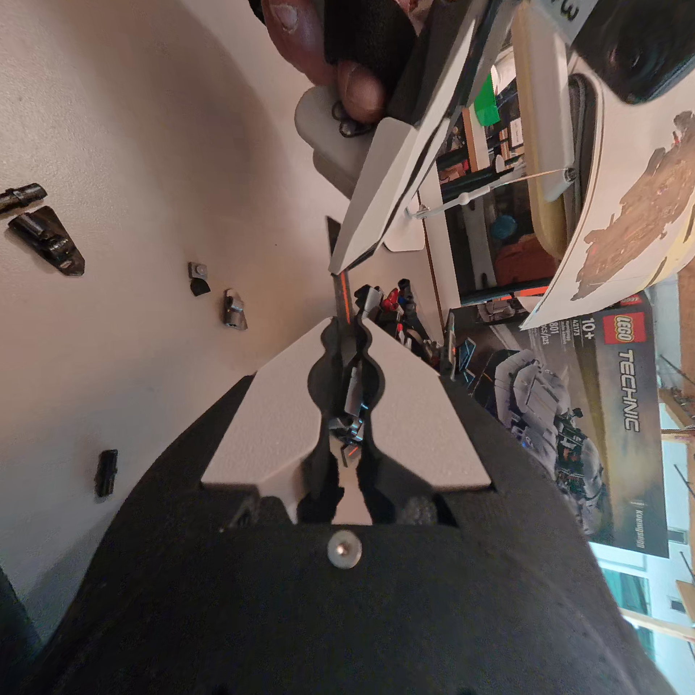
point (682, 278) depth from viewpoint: 4.858 m
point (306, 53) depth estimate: 0.131 m
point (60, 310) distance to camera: 0.107 m
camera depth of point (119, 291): 0.122 m
